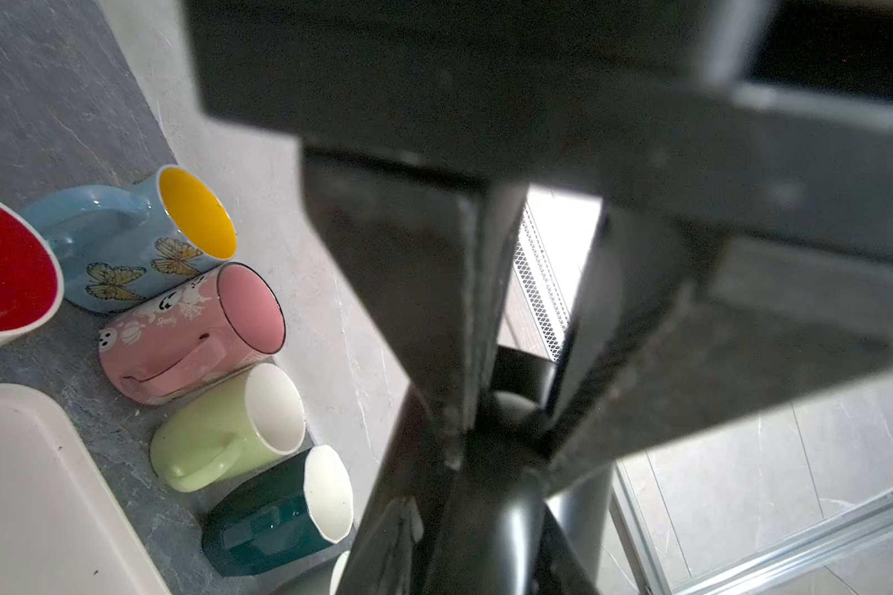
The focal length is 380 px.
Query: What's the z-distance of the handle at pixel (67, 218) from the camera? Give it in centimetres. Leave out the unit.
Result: 24.9
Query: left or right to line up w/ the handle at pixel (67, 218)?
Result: left
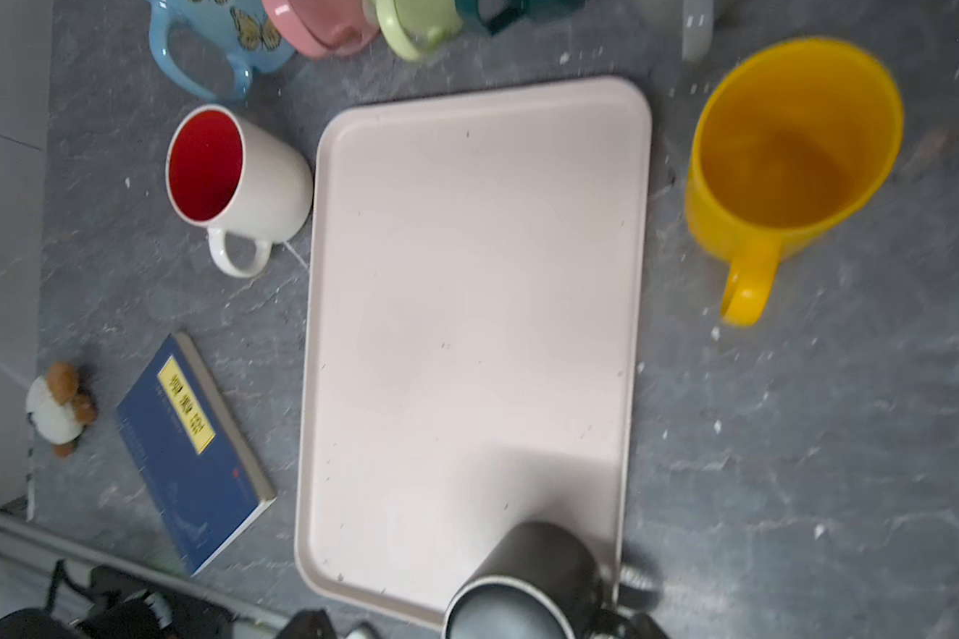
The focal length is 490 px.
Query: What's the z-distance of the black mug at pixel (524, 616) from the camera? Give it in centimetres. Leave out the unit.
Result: 26.1
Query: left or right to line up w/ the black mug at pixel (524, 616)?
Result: right
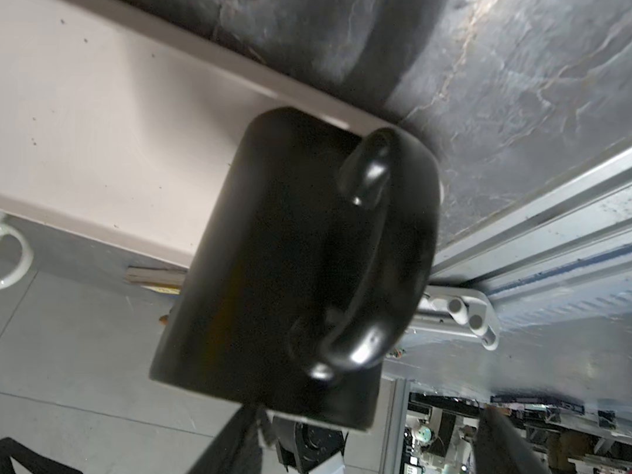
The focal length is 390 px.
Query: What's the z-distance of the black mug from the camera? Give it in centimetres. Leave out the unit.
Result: 12.7
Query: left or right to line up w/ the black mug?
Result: left
